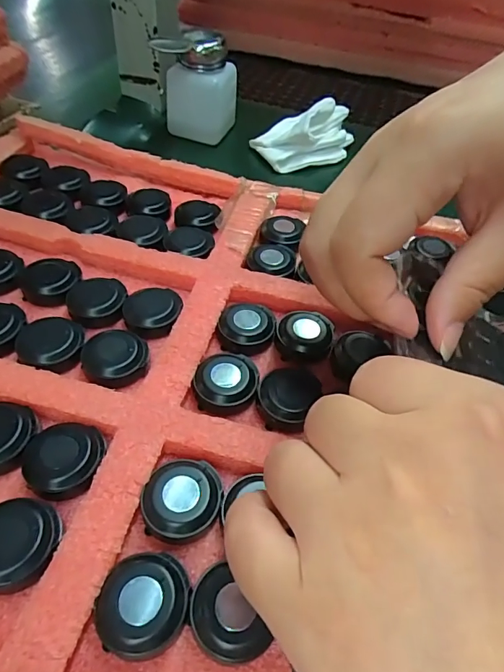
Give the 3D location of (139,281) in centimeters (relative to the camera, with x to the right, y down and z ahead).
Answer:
(-6.6, -3.2, 25.8)

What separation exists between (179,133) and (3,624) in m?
0.379

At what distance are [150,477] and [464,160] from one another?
15.5cm

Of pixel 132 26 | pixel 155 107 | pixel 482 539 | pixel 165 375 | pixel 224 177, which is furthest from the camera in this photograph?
pixel 155 107

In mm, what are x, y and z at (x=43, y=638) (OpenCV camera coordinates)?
(-63, 92, 134)

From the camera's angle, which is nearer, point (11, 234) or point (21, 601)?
point (21, 601)

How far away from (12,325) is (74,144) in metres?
0.165

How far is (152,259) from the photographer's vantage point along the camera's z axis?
0.252 meters

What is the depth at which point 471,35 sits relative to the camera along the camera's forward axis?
48.7 centimetres

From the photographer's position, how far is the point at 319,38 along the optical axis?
528 mm

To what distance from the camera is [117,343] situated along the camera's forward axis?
0.209 m

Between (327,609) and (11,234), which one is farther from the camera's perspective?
(11,234)

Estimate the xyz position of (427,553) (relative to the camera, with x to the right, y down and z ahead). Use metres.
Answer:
(0.036, 0.044, 0.090)

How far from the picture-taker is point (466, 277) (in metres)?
0.156

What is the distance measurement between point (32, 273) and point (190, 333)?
9.4 centimetres

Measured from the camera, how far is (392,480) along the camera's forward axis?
0.100m

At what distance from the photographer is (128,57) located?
38.1 centimetres

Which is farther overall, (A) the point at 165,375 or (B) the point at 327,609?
(A) the point at 165,375

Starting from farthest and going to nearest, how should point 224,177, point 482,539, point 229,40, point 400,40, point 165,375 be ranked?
point 229,40 > point 400,40 > point 224,177 > point 165,375 > point 482,539

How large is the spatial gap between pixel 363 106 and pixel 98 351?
425 millimetres

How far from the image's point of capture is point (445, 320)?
160 millimetres

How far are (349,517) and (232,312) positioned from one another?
144 mm

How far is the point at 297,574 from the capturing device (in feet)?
0.339
